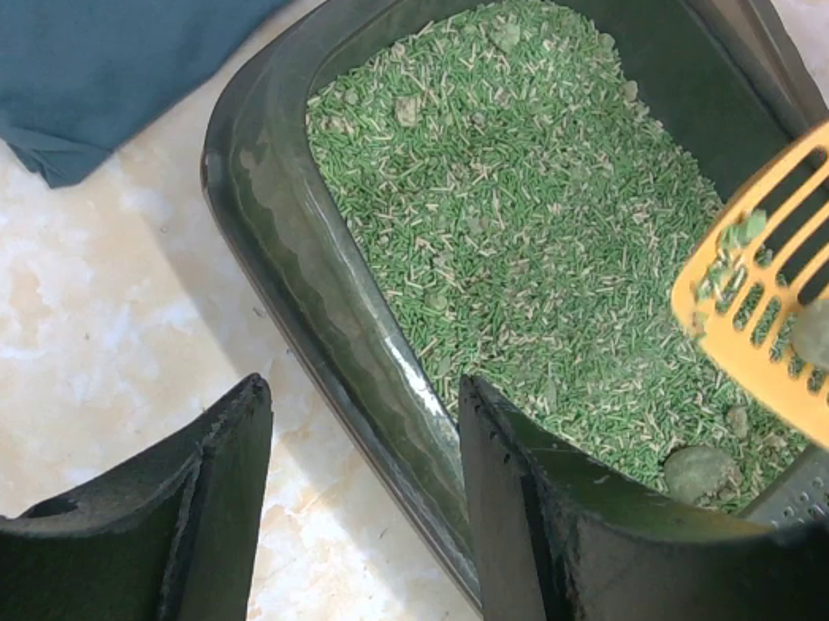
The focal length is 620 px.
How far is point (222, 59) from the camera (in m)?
0.316
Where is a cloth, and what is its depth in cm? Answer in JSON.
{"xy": [76, 34], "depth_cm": 28.4}
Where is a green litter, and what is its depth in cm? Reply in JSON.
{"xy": [528, 216], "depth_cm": 31.5}
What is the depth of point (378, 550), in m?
0.303
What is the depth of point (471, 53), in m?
0.320
